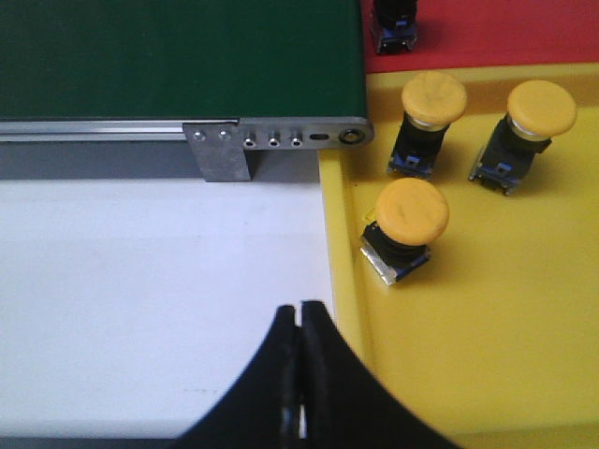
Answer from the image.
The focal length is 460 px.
Compute the position of the yellow-capped button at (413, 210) relative to the camera in meters. Axis convention: x right, y down, z forward.
0.060, -0.001, 0.237
